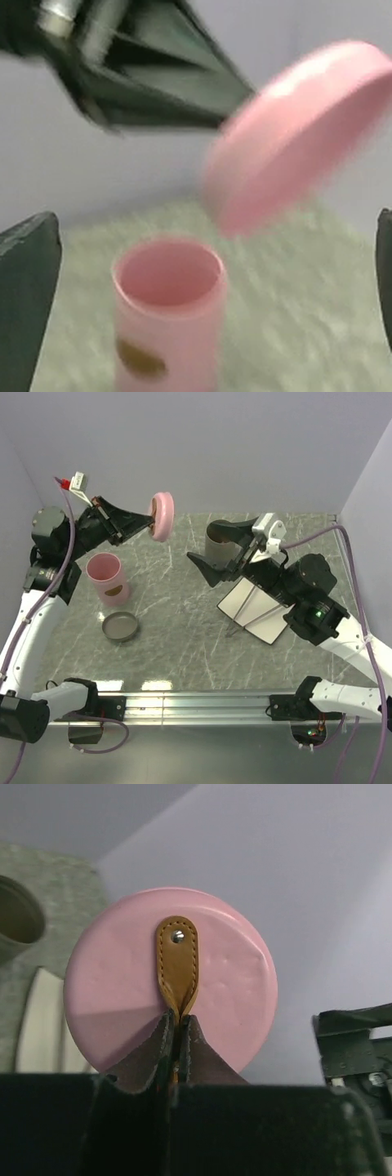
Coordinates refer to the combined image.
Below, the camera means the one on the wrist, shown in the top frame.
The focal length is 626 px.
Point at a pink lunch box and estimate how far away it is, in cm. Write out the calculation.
Location: (170, 321)
Endpoints: (116, 330), (219, 330)
Apparent size = 219 − 116 = 103 px
Real size ≈ 9.6 cm
Distance = focal length × real size / apparent size = 626 × 9.6 / 103 = 58.3 cm
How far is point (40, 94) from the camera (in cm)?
77.4
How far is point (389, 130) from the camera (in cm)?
84.6
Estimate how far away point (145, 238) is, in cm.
86.6
